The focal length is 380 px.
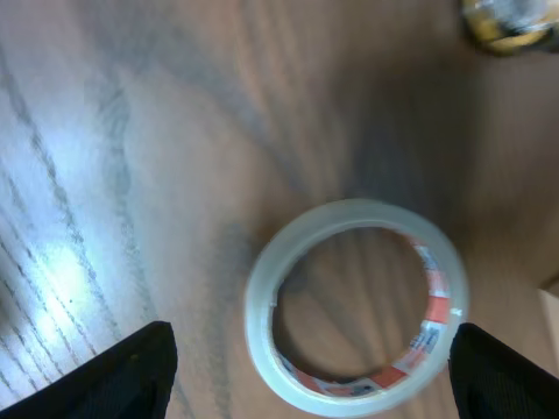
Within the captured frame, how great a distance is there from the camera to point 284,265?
155mm

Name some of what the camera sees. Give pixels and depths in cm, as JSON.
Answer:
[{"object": "loose tape roll", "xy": [356, 305], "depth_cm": 16.3}]

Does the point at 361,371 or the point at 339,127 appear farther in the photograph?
the point at 361,371

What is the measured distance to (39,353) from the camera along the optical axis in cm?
14.8

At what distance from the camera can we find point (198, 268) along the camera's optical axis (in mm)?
151

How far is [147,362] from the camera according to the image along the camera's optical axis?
0.274ft

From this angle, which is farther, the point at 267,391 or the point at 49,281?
the point at 267,391

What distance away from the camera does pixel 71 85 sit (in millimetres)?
134

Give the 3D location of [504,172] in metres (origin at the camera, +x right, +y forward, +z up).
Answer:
(0.101, 0.162, 0.017)

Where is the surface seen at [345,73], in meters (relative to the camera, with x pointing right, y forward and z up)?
(0.026, 0.145, 0.053)

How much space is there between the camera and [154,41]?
13.4cm

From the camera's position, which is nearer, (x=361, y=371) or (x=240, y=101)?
(x=240, y=101)

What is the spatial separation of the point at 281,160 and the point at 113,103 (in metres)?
0.062

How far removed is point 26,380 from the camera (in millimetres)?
150

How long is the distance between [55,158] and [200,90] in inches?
2.18

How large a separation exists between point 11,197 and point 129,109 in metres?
0.050

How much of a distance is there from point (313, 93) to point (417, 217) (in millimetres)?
68

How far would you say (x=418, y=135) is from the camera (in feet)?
0.502
